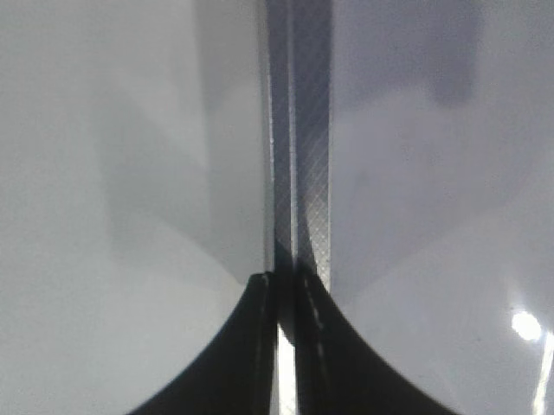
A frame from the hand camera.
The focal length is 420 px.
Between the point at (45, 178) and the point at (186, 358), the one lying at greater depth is the point at (186, 358).
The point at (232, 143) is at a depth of 12.5 centimetres.
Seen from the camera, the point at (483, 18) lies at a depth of 11.8 centimetres.
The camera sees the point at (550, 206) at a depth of 12.8 centimetres.
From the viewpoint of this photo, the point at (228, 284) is 13.8 centimetres away.
